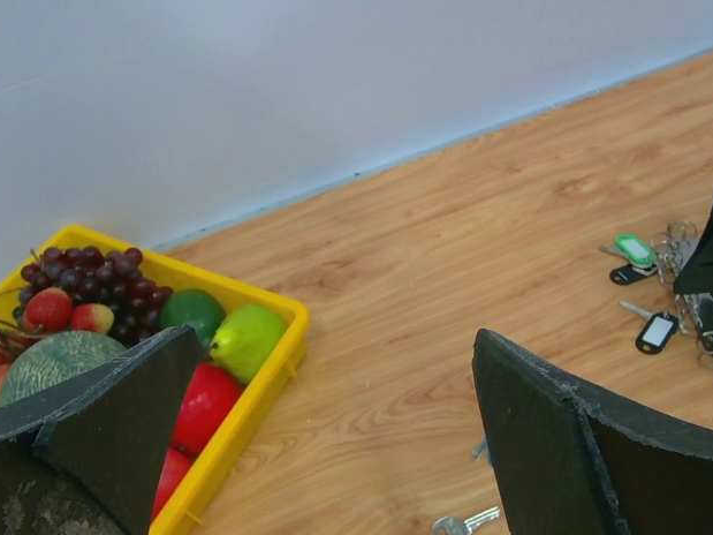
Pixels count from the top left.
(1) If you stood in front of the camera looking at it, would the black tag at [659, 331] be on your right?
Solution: no
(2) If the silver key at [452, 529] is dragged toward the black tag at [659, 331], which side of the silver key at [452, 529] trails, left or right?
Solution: left
